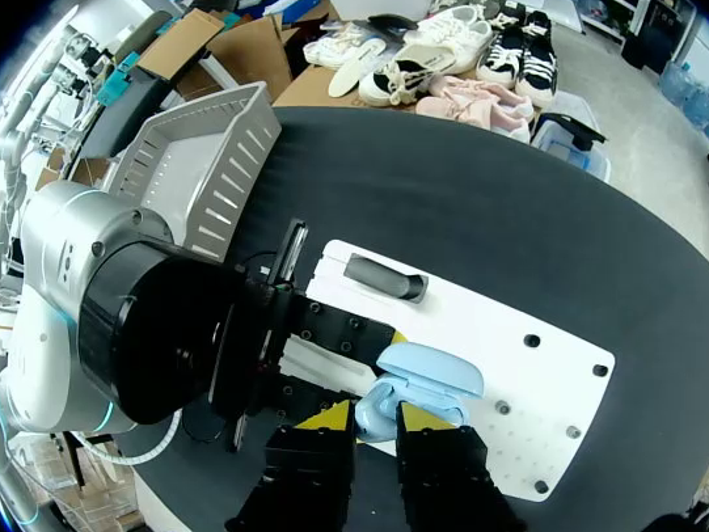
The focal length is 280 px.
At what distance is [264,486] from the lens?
5.9cm

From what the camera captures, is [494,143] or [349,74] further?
[349,74]

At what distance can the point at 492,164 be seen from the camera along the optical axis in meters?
0.242

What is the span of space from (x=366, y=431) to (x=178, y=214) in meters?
0.415

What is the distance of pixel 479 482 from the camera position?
0.053m

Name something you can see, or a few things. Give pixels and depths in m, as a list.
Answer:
- open case (427,370): 0.102 m

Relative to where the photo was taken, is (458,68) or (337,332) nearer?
(337,332)

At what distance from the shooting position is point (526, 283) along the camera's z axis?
0.208m

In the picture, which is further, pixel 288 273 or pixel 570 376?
pixel 570 376

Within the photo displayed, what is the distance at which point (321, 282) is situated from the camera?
252 mm

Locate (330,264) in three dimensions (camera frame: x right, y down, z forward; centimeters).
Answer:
(-2.2, -0.2, 25.5)

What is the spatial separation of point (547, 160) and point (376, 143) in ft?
0.612

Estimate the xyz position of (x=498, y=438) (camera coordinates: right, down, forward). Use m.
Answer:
(0.120, 0.142, 0.175)

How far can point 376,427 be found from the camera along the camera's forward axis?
0.093 m

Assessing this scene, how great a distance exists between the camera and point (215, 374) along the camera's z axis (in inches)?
4.71

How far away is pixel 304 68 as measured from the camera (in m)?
1.092

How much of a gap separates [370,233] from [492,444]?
8.73 inches

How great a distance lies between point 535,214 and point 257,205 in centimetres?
29.9
